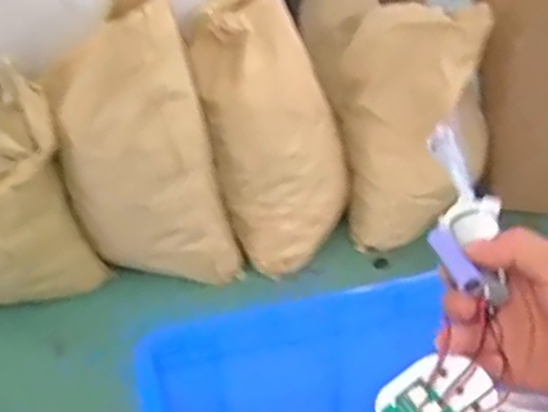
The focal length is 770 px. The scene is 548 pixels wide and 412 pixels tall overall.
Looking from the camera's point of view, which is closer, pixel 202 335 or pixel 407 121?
pixel 202 335

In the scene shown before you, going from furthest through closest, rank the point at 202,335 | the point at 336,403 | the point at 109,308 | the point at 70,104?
the point at 109,308 → the point at 70,104 → the point at 336,403 → the point at 202,335

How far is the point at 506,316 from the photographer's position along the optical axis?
43.8cm

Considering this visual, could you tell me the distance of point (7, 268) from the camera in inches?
65.28

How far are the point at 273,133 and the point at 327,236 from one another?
0.938 feet

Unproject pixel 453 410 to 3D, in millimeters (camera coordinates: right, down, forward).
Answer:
(92, 104, 390)

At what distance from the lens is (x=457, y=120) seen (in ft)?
6.00

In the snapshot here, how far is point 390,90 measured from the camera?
70.07 inches

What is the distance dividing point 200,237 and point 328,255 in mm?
372

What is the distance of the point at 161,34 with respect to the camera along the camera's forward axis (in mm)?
1546

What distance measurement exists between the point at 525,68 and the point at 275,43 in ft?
1.82

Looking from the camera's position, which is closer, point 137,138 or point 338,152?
point 137,138

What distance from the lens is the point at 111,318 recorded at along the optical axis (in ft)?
5.68

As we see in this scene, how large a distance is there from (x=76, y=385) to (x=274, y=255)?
54.7cm

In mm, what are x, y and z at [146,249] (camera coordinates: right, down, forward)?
(-291, 98, 1721)

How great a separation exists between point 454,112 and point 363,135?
8.41 inches

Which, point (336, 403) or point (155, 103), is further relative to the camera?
point (155, 103)

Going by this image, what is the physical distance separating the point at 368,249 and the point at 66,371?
76.5 centimetres

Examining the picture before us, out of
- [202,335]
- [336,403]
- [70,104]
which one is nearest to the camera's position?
[202,335]

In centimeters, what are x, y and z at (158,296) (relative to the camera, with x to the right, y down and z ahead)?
(-26.2, 20.6, 172.0)

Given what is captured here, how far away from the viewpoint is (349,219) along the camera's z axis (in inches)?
74.97

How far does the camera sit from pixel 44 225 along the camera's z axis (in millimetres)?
1678

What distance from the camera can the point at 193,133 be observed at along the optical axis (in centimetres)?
164.1
